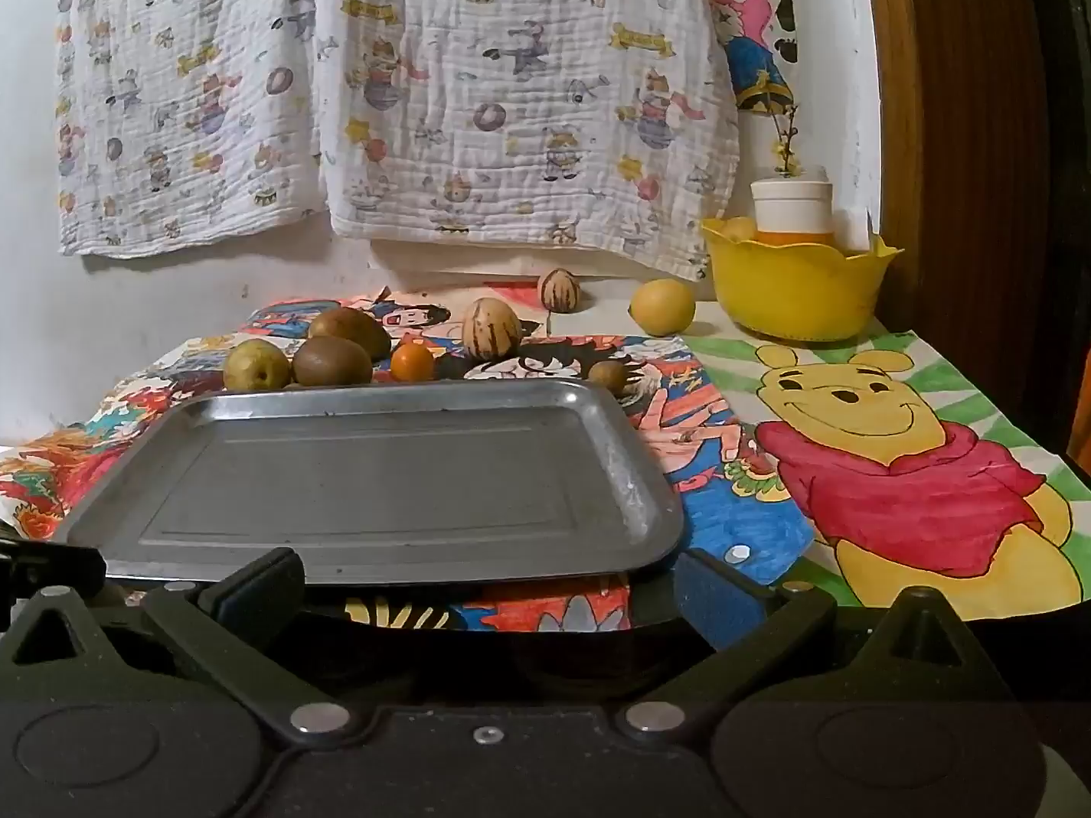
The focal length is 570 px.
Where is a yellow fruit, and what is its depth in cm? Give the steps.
Position in the image: (663, 307)
Edges: (656, 280), (667, 335)
Apparent size = √((667 − 656)² + (335 − 280)²) = 56 px
True size ≈ 5.3 cm
Distance = focal length × true size / apparent size = 570 × 5.3 / 56 = 53.9 cm
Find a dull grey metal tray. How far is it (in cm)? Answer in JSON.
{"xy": [437, 480], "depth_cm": 30.8}
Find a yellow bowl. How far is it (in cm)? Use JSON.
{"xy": [808, 293], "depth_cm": 44.5}
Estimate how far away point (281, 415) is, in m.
0.385
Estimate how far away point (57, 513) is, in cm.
28.8
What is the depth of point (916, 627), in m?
0.068
